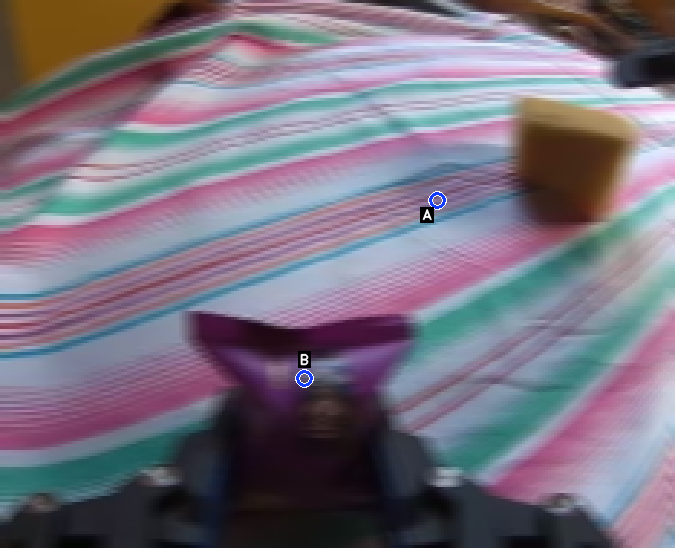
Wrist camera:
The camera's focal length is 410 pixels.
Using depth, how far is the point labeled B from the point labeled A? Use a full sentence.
Taking depth into account, the point labeled B and the point labeled A are 14.7cm apart.
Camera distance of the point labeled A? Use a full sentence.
The image puts the point labeled A at a depth of 20.7cm.
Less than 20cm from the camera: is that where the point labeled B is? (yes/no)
Yes
